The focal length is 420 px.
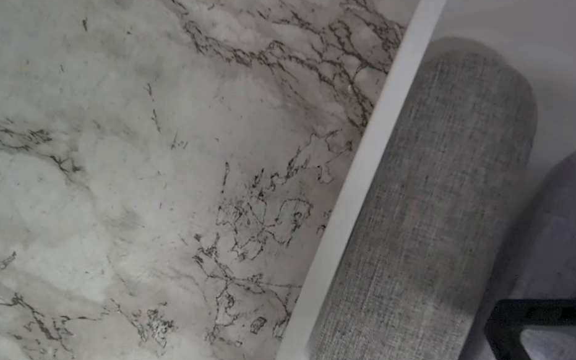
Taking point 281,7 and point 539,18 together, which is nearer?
point 539,18

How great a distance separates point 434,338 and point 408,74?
0.319 feet

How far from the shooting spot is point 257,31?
212 millimetres

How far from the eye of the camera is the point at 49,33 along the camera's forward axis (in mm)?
202

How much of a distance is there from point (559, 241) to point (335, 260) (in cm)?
10.4

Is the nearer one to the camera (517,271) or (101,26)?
(517,271)

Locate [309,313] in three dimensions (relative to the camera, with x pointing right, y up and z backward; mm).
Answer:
(7, -42, -133)

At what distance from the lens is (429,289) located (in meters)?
0.168

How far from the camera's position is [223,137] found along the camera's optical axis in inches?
8.07

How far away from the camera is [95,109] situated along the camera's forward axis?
0.201 meters

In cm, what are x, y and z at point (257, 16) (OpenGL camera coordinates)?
(-1.5, 7.0, -21.2)

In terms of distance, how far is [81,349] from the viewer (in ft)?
0.616

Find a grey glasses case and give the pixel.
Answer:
(421, 242)

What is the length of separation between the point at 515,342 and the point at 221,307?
12.4 centimetres

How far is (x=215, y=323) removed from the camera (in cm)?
19.5

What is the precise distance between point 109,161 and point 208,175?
4.8 centimetres

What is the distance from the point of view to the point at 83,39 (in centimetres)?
20.3
